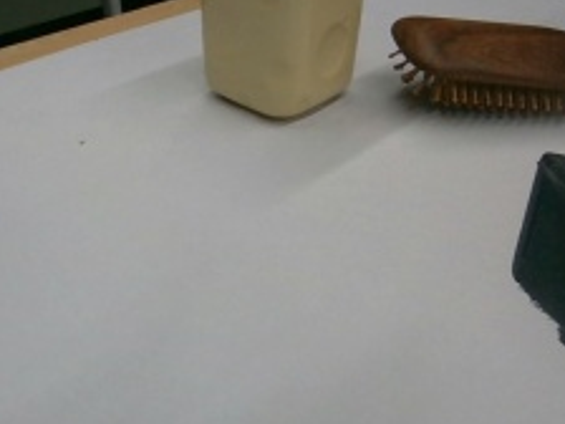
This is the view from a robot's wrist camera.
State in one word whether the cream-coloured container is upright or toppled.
Upright

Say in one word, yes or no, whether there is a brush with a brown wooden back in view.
Yes

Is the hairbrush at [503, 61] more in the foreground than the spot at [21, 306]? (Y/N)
N

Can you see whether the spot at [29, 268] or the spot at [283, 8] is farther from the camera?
The spot at [283, 8]

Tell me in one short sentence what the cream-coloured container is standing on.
The cream-coloured container is standing on the white tabletop.

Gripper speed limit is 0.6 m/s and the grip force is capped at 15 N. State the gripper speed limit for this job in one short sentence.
The gripper speed limit is 0.6 m/s.

